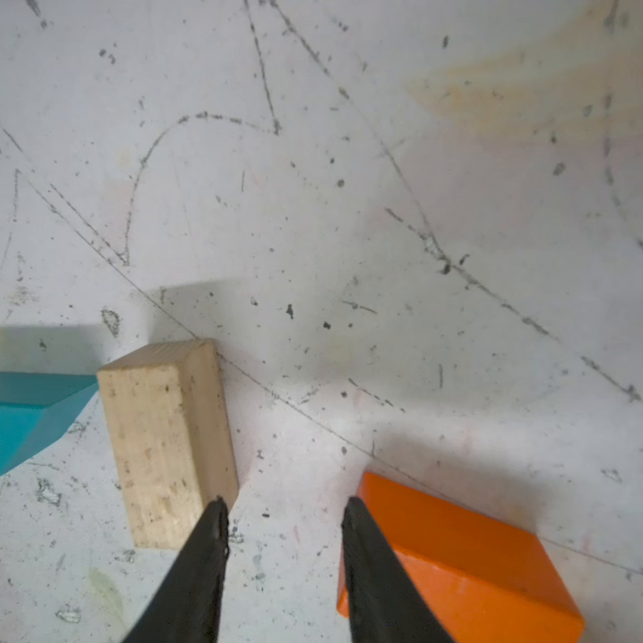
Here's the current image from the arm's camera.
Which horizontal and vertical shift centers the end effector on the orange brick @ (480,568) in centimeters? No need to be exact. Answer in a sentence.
That's 6 centimetres to the right and 2 centimetres down.
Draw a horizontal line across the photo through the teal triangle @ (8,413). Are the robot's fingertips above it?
No.
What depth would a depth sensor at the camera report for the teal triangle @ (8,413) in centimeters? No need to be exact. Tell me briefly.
12 centimetres.
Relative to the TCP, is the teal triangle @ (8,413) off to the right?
No.
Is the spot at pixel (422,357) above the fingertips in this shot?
Yes.
